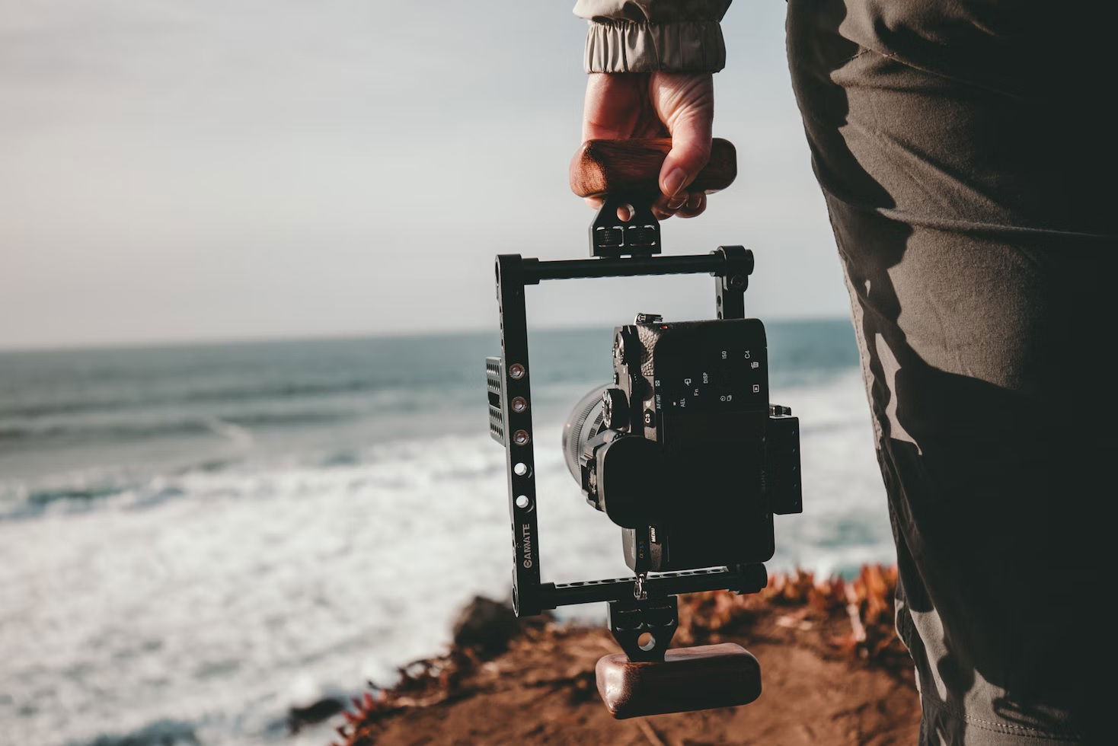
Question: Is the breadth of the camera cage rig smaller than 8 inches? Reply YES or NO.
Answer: YES.

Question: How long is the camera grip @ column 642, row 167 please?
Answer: At full length, the camera grip @ column 642, row 167 measures close to 3.4 inches.

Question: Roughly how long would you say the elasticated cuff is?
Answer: The longest side of the elasticated cuff is approximately 2.9 inches.

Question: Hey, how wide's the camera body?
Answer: Edge to edge, the camera body spans 5.0 inches.

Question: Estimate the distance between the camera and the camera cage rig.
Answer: The camera cage rig appears at a camera distance of 26.9 inches.

